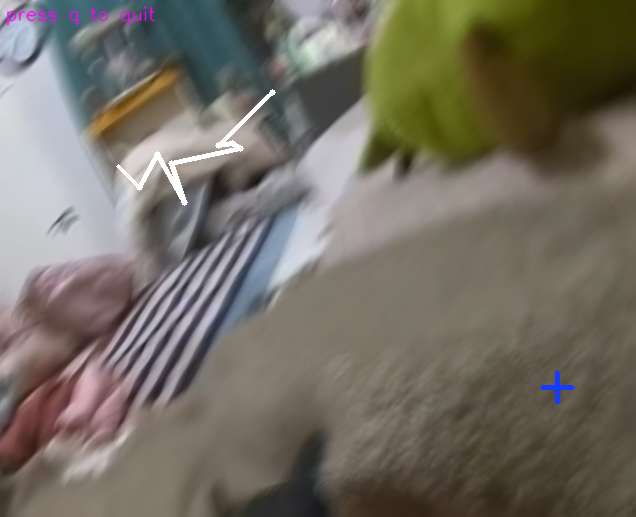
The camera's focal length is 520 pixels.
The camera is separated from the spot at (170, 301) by 1061 mm.
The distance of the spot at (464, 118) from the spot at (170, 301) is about 899 mm.
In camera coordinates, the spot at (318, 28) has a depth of 1981 mm.
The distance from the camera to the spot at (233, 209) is 2024 mm.
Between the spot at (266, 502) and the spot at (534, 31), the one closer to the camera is the spot at (266, 502).
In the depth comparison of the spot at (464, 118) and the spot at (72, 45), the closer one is the spot at (464, 118).
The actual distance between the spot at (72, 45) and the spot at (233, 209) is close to 1857 mm.
